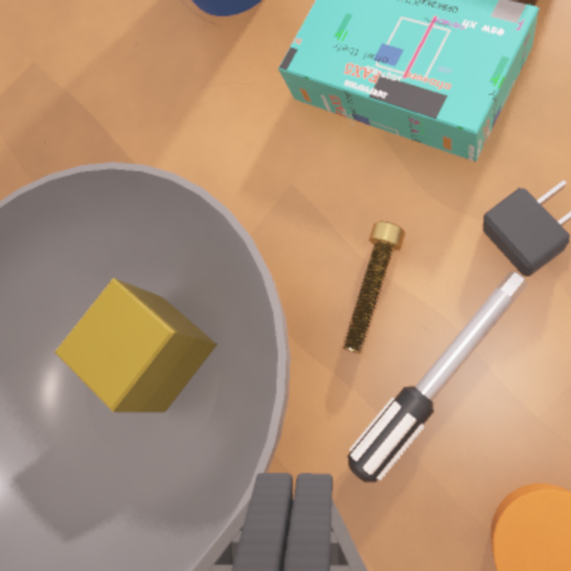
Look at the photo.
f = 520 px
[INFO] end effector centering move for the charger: Right: 0.089 meters, up: 0.044 meters.
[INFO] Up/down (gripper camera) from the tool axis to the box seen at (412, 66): Up.
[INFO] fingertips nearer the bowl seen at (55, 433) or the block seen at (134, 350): The block.
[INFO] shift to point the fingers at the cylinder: Right: 0.085 meters, down: 0.057 meters.
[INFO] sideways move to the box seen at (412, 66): Right: 0.043 meters.
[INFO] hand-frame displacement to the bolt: Right: 0.025 meters, up: 0.020 meters, forward: 0.122 meters.
